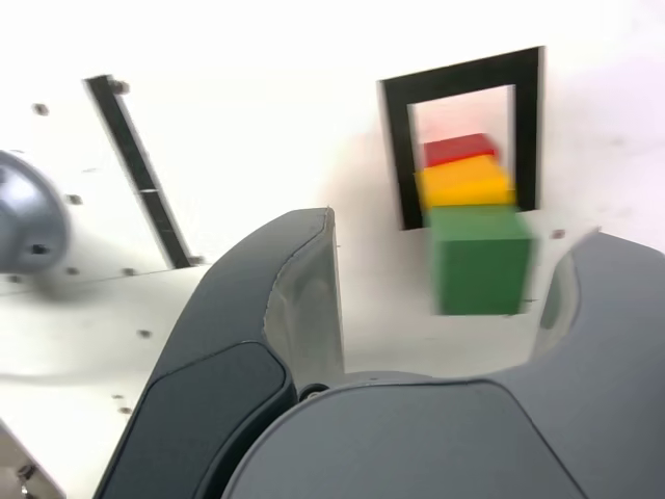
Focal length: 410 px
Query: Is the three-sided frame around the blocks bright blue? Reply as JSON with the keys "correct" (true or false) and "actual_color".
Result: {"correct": false, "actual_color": "black"}
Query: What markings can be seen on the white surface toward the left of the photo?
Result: There are small dark spots, like holes, scattered across it.
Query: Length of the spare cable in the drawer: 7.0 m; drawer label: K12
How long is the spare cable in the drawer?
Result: The spare cable in the drawer is 7.0 m long.
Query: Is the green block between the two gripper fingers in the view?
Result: Yes, it is.
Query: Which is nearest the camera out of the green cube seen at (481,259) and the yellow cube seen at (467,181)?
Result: The green cube
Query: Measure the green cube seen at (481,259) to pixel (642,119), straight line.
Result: Approximately 173 mm
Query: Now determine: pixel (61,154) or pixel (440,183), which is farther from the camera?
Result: Pixel (61,154)
